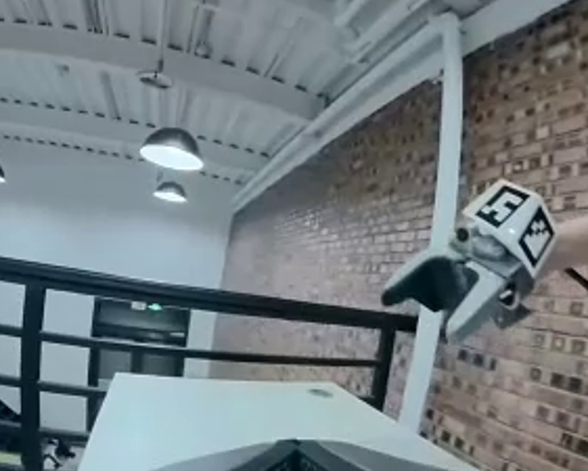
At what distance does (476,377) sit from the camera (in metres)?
1.08

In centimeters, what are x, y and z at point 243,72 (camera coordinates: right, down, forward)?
(-47.9, -159.1, 296.2)

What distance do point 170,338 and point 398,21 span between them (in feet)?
20.76

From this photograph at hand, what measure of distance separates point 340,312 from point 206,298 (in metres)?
0.55

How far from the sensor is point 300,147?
11.152 ft

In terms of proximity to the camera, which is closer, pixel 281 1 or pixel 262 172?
pixel 281 1

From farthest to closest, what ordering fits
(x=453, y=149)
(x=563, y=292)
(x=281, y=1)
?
(x=281, y=1) > (x=453, y=149) > (x=563, y=292)

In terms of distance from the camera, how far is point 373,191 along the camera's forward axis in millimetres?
2104

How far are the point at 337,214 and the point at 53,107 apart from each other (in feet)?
14.39

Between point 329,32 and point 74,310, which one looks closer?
point 329,32

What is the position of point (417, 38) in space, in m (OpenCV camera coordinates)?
(0.691, -1.147, 1.652)

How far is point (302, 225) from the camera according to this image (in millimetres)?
3083

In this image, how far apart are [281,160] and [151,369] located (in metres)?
4.78

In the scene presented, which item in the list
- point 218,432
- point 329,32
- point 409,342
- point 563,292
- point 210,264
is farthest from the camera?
point 210,264

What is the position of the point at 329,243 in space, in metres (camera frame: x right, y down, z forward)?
(0.282, 0.063, 2.506)

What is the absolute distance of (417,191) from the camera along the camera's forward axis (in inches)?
67.46

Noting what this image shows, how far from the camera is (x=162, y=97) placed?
3671 millimetres

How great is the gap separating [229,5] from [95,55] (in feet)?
4.17

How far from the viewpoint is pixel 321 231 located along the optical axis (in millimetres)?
2686

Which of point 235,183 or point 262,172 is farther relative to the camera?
point 235,183

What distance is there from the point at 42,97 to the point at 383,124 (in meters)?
4.41

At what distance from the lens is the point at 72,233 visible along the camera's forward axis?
4.72 metres

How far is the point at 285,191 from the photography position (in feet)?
12.37
